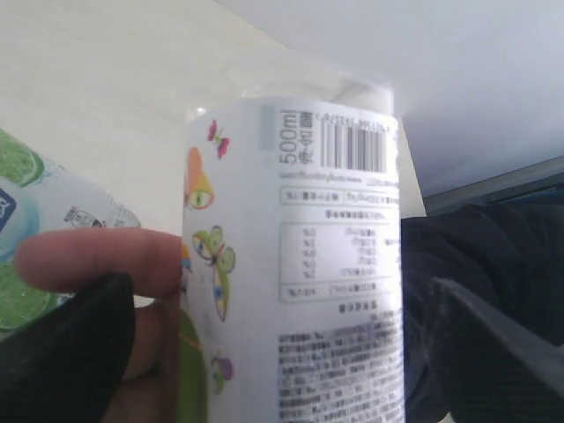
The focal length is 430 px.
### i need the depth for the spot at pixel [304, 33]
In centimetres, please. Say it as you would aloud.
forty-six centimetres

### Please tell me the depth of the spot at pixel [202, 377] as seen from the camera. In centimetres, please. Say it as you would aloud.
ten centimetres

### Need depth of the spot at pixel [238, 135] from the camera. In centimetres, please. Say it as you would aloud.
ten centimetres

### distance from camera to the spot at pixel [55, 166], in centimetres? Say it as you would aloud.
eighteen centimetres

